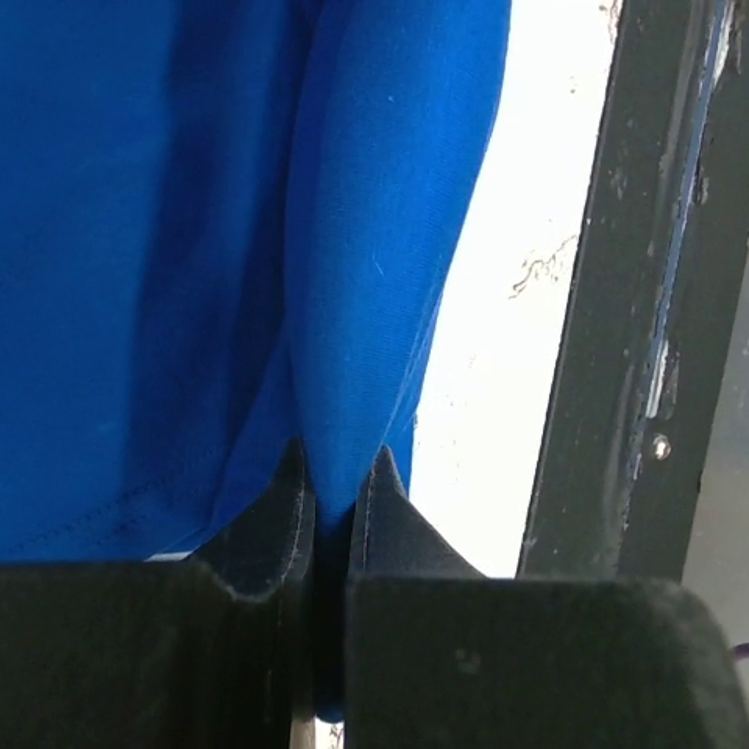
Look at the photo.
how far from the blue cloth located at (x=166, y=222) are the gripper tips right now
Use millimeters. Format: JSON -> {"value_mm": 74}
